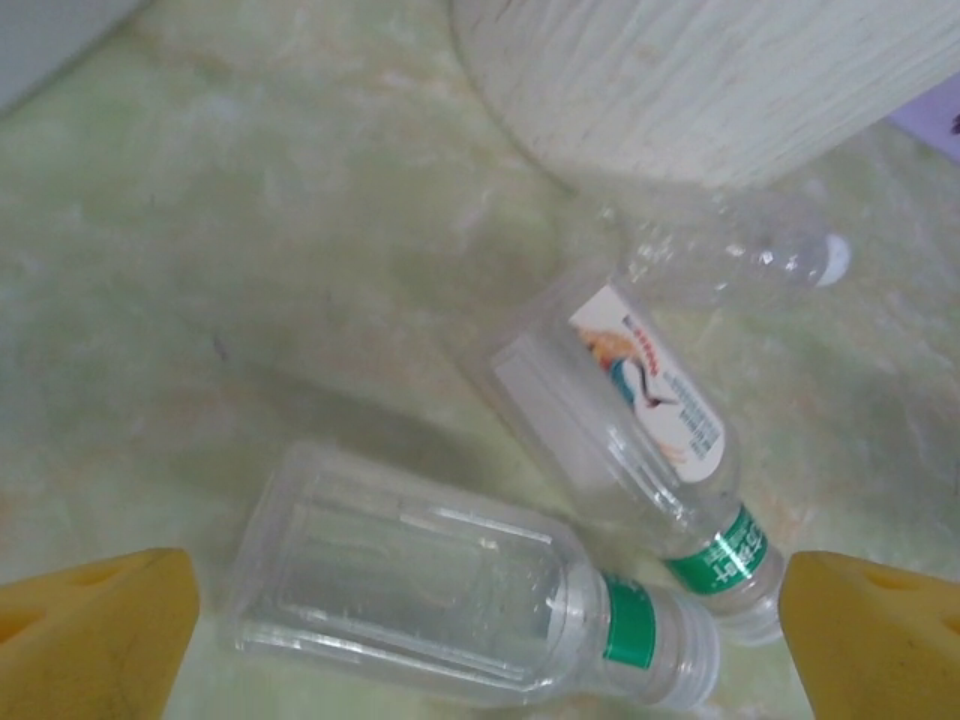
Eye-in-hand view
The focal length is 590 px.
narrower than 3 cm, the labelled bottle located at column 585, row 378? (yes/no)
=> No.
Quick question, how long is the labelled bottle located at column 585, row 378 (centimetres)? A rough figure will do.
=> Roughly 16 cm.
